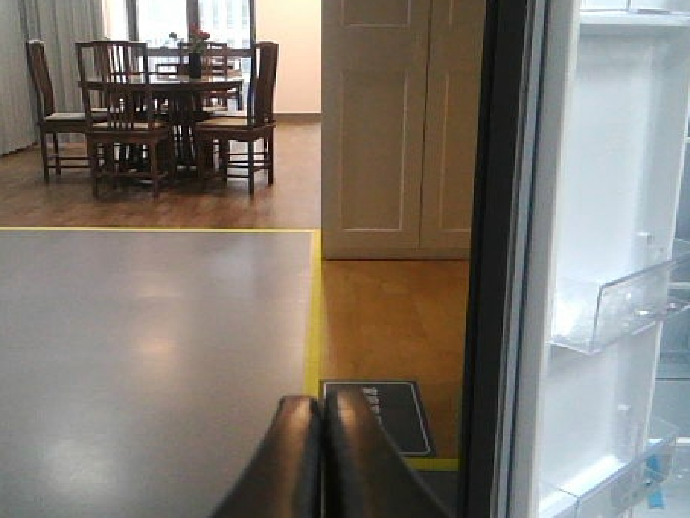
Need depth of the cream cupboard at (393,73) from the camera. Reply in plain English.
The depth is 11.6 feet.

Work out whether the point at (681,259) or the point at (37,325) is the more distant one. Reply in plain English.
The point at (37,325), it's more distant.

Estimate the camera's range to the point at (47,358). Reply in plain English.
8.4 feet, roughly.

